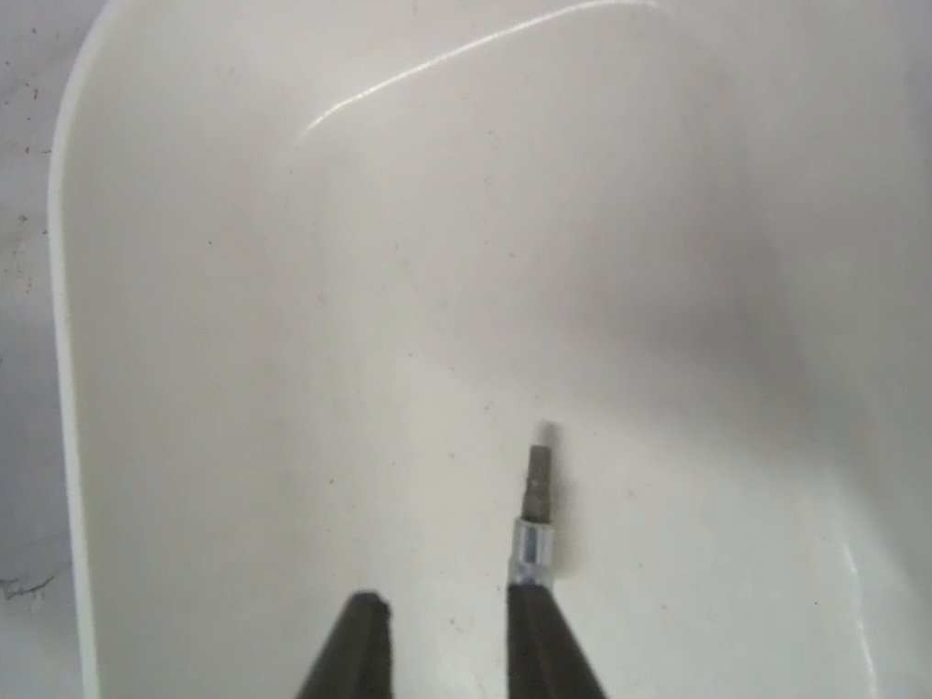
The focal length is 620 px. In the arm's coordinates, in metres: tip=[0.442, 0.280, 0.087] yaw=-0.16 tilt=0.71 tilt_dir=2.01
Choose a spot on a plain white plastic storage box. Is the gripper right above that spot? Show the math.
Plain white plastic storage box: at (519, 133)
Spot straight below the gripper: (556, 522)
Error right in the image ≈ -0.007 m
Error up in the image ≈ 0.090 m
Image right, in the arm's axes = (cos(yaw), sin(yaw)) = (cos(-0.16), sin(-0.16)) = (0.987, -0.159)
Image up, in the arm's axes = (-sin(yaw), cos(yaw)) = (0.159, 0.987)
Move = error right × image right + error up × image up = -0.007 × (0.987, -0.159) + 0.090 × (0.159, 0.987) = (0.007, 0.090) m
Goal = tip + move = (0.442, 0.280) + (0.007, 0.090) = (0.449, 0.370) m
Length of the move = √(0.007² + 0.090²) = 0.090 m
Lined up (within 0.02 m)? 0.090 ≥ 0.02, so no
